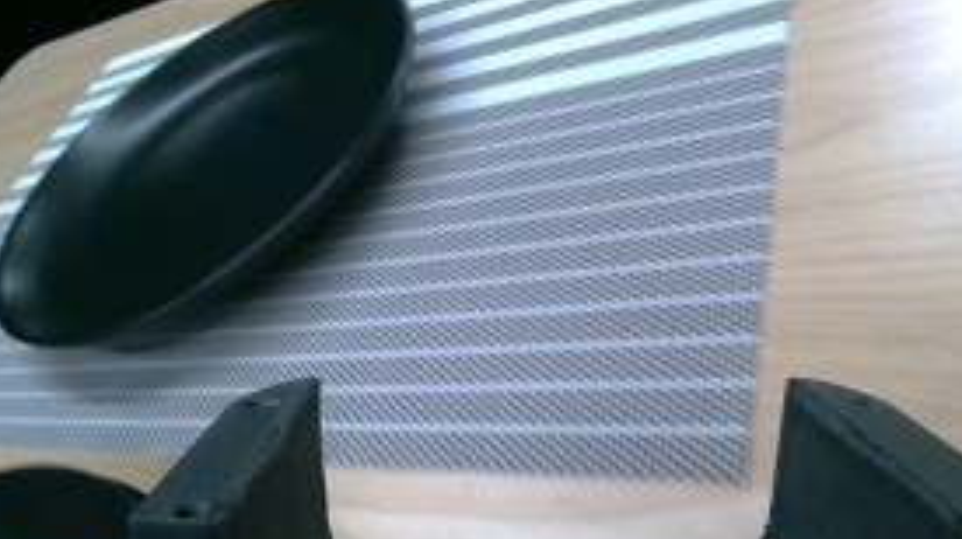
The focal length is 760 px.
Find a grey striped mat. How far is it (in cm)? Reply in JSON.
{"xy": [589, 264], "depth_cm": 22.0}
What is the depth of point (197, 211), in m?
0.333
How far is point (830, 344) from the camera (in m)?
0.174
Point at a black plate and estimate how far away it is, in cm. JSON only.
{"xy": [208, 159], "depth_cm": 35.5}
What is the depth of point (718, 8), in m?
0.261
